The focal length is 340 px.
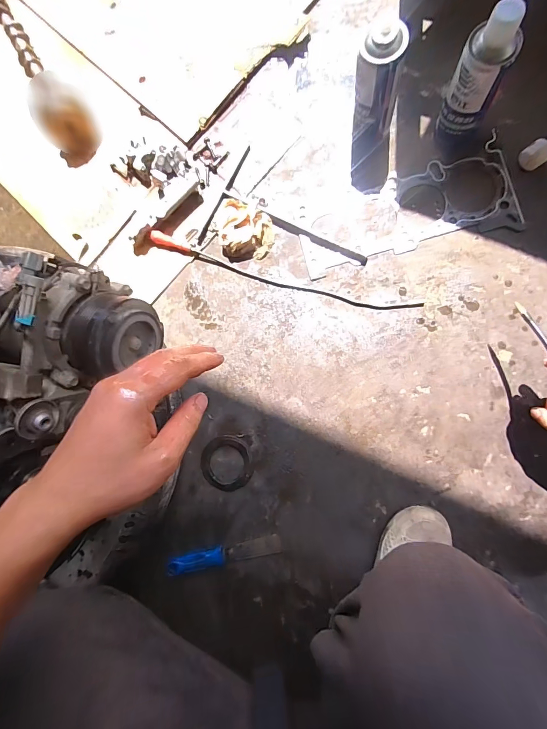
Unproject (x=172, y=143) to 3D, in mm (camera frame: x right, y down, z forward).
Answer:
(-192, -419, 645)

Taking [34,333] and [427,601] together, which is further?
[34,333]

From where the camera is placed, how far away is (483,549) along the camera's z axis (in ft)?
1.80

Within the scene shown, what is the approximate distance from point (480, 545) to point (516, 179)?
60.3 centimetres

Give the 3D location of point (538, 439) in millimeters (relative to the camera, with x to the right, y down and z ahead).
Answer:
(414, 118, 532)

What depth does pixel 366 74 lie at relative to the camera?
19.24 inches

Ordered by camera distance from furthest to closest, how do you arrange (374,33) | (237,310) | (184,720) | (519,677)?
(237,310), (374,33), (184,720), (519,677)

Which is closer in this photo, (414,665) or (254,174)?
(414,665)

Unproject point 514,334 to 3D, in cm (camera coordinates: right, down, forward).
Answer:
(38.9, -4.8, 54.9)

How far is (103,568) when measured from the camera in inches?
20.26

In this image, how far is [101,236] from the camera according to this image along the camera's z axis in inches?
26.97

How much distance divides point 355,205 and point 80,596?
2.238ft

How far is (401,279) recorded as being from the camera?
58.0cm

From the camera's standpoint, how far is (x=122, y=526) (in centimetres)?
51.2

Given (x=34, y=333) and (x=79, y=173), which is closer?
(x=34, y=333)

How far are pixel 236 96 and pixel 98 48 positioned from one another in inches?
12.75

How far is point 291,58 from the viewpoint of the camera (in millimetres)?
639

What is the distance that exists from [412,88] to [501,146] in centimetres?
18.5

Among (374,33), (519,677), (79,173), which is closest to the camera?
(519,677)

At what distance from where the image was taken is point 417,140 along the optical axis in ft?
1.96

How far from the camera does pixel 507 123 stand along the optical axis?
0.58 metres

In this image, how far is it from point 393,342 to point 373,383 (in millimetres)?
76

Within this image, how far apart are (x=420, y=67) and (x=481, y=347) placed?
0.50 m
